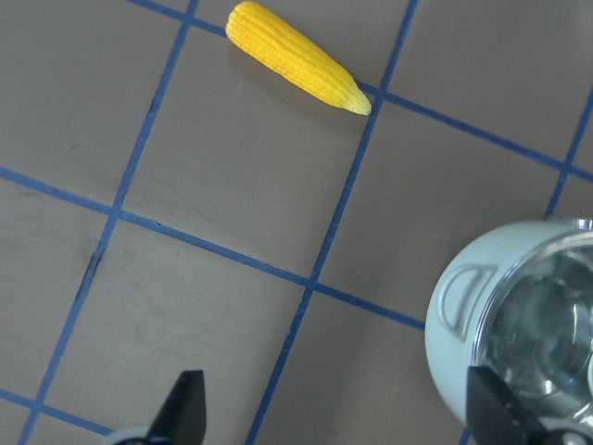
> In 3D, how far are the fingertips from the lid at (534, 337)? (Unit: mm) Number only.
417
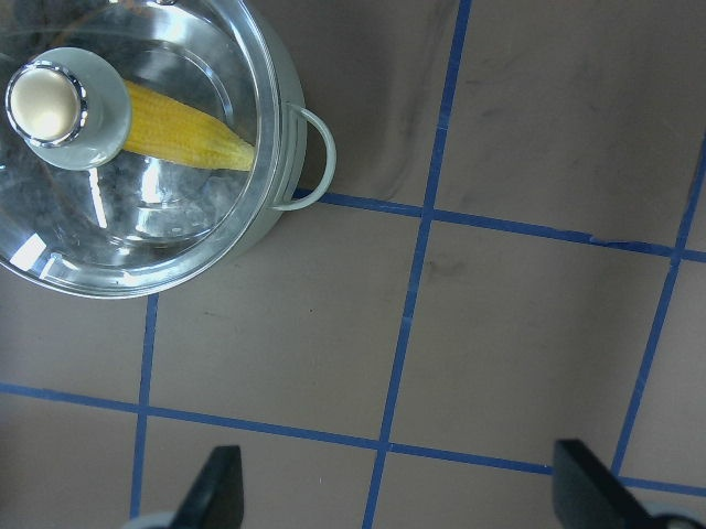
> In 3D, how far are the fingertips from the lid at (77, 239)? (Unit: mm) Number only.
321
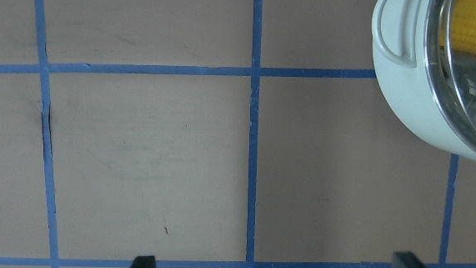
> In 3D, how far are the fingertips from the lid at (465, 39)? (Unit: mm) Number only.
304
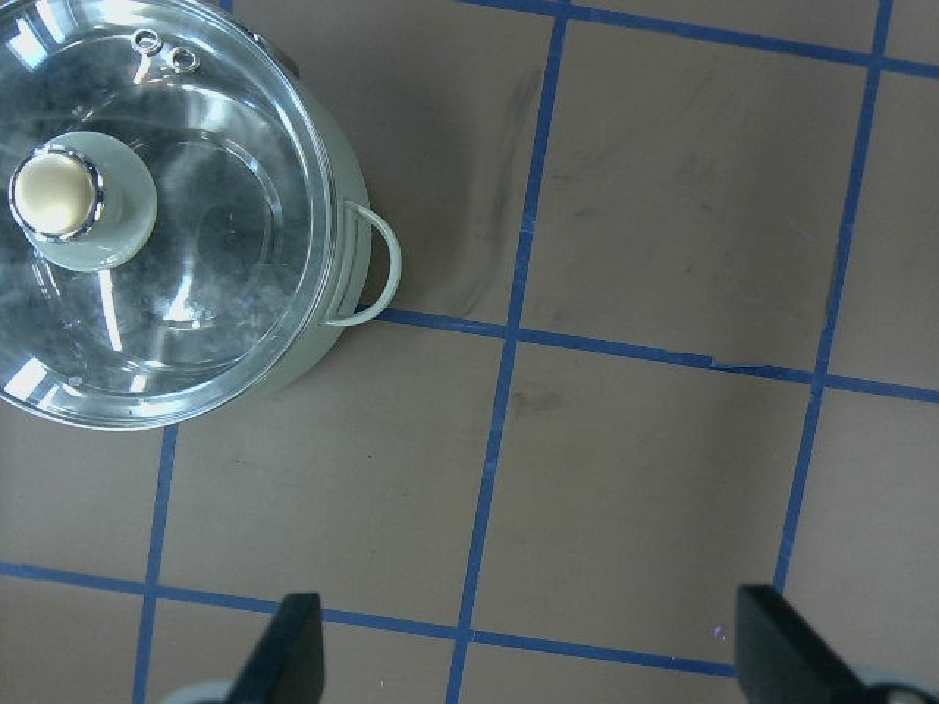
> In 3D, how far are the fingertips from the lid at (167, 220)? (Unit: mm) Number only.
322
